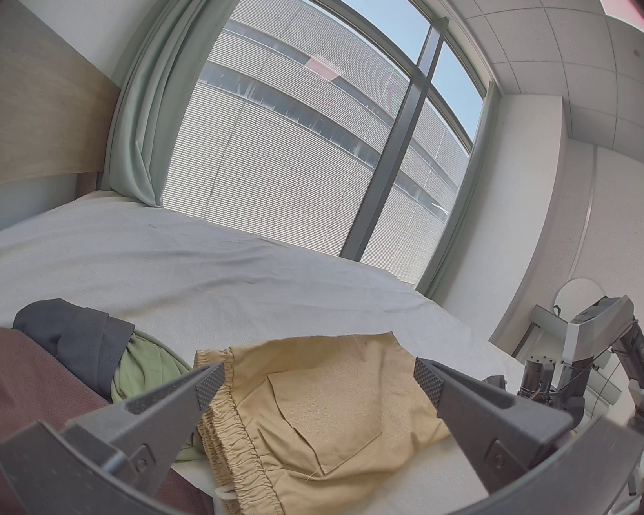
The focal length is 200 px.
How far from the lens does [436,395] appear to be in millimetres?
69

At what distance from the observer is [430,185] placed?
164.8cm

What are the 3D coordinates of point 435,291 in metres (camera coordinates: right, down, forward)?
(1.175, 0.347, 1.929)

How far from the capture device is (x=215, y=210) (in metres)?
1.016

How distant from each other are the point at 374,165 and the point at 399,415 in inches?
60.59

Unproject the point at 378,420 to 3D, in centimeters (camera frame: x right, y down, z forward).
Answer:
(7.1, 19.8, 19.9)

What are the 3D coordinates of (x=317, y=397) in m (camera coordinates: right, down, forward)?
(-0.004, 0.153, 0.194)

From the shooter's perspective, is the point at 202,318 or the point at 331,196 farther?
the point at 331,196

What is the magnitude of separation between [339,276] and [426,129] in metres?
1.511

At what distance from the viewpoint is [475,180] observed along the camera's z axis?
5.452ft

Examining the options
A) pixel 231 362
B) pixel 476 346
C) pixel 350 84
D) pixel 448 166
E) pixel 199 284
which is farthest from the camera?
pixel 448 166

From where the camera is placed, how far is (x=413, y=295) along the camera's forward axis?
1164 mm

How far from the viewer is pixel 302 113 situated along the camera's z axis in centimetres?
104.1

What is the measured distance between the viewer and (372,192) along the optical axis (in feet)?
4.719

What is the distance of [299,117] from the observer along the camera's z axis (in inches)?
40.98

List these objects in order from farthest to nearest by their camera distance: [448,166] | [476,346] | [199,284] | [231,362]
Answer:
[448,166] → [476,346] → [199,284] → [231,362]

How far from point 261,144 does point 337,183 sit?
0.563m

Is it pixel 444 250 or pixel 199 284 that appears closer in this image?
pixel 199 284

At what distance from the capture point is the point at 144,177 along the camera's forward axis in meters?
0.658

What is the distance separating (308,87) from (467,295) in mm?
2119

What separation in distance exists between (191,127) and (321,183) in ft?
2.691

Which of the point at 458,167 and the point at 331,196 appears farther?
the point at 458,167

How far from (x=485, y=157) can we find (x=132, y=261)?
2.700m
